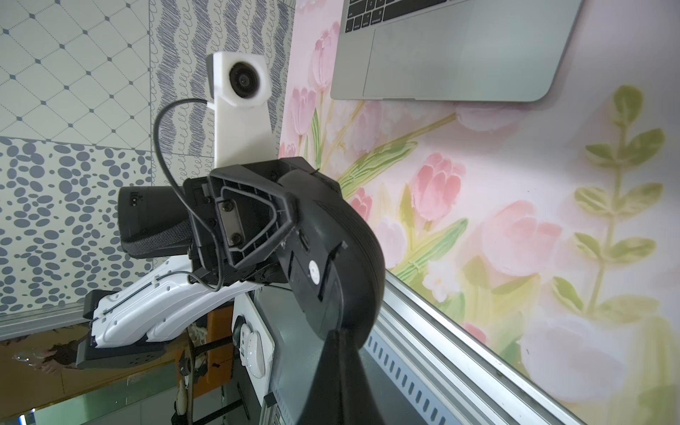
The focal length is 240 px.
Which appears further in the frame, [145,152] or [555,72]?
[145,152]

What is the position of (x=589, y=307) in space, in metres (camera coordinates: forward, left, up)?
(0.185, -0.197, -0.073)

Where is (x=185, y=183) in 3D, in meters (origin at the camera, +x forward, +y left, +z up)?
(0.169, 0.107, 0.016)

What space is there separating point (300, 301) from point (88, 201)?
593 mm

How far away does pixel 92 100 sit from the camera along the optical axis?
1.410 ft

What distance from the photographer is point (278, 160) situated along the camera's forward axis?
18.9 cm

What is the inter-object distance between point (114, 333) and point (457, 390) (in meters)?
0.43

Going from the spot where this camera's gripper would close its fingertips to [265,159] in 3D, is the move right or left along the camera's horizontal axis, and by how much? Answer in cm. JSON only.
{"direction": "left", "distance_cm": 6.1}

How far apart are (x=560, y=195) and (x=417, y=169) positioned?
13.7cm

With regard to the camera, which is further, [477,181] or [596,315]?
[477,181]

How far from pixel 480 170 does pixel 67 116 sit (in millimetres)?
656

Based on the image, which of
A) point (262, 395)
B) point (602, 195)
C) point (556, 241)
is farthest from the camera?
point (262, 395)

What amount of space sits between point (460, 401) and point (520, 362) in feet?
0.28

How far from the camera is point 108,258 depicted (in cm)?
52.5

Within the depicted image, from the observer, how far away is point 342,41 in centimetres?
38.9

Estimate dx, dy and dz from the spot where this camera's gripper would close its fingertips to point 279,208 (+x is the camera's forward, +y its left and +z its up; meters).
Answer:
(0.026, 0.030, 0.050)

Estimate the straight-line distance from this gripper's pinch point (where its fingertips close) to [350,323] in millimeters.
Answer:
9

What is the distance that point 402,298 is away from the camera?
32.3cm

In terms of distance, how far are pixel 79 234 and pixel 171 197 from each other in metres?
0.45

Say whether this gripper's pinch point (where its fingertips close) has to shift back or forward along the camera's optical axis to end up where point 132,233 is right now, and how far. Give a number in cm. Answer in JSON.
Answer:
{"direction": "forward", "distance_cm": 10.3}

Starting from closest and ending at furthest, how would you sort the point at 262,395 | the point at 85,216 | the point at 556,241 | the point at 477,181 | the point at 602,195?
1. the point at 602,195
2. the point at 556,241
3. the point at 477,181
4. the point at 85,216
5. the point at 262,395

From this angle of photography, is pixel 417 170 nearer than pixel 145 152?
Yes

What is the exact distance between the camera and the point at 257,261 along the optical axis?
0.509 feet

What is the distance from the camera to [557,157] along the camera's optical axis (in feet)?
0.65

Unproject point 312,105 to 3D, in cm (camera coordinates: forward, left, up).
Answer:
(48.3, 5.0, 19.4)

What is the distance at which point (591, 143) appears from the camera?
18.1 cm

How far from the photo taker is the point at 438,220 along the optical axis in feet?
0.91
